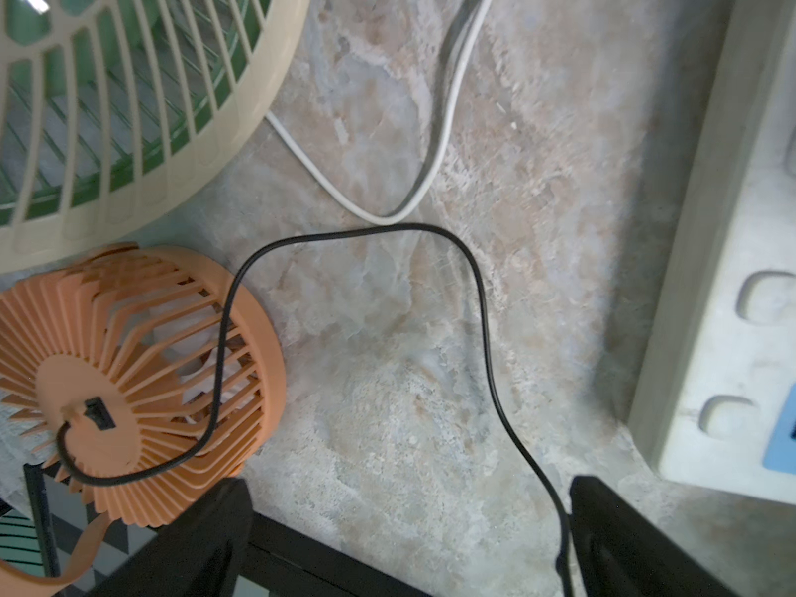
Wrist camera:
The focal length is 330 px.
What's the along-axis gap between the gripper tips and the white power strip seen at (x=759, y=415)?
0.024 meters

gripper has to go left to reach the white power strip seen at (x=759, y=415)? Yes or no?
no

